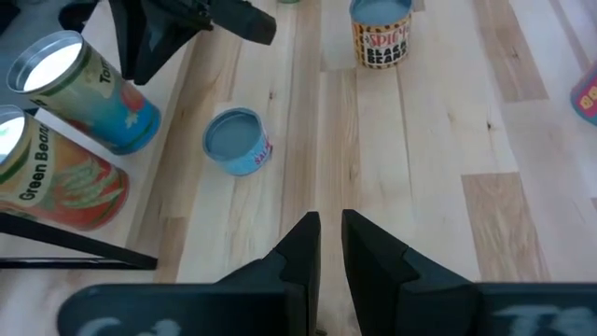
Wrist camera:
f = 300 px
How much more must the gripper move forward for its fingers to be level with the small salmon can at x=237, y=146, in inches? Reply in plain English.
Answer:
In the gripper's forward direction, the gap from the tips to the small salmon can at x=237, y=146 measures 8.1 inches.
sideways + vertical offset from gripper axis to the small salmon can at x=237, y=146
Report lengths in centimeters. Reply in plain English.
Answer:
The alignment correction needed for the small salmon can at x=237, y=146 in the tool frame is 7.7 centimeters left and 2.7 centimeters down.
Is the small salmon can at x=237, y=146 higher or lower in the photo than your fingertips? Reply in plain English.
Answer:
In the photo, the small salmon can at x=237, y=146 appears higher than the fingertips.
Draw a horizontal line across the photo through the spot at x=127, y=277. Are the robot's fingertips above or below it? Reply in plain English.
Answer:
The robot's fingertips appear above the spot at x=127, y=277 in the photo.
